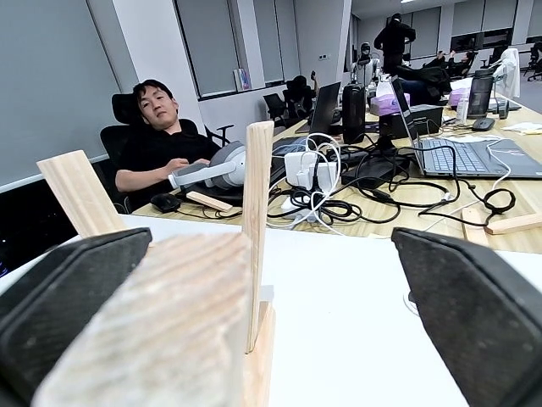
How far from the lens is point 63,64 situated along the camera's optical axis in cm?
130.6

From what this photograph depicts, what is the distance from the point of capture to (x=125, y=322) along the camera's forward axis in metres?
0.06

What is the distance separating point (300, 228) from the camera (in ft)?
1.72

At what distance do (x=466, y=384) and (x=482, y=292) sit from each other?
0.080 feet

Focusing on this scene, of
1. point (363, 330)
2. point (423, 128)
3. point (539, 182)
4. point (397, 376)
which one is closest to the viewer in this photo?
point (397, 376)

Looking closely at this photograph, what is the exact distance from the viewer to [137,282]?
7.2cm

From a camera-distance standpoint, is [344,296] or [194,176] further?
[194,176]

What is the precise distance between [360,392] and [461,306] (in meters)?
0.23

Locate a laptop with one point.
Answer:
[457,156]

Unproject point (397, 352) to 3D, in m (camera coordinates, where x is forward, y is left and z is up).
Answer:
(0.262, -0.129, -0.137)

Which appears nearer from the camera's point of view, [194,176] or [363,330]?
[363,330]

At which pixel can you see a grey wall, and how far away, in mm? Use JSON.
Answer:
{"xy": [51, 76], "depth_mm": 1271}

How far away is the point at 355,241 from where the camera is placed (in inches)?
17.32

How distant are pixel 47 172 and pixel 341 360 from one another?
0.32 metres

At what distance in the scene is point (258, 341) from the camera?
27.4cm

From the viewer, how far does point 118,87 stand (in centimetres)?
154.9

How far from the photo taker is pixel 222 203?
2.159ft

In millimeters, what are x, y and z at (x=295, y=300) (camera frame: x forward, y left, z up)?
(343, -34, -111)

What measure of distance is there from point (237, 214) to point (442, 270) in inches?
22.59
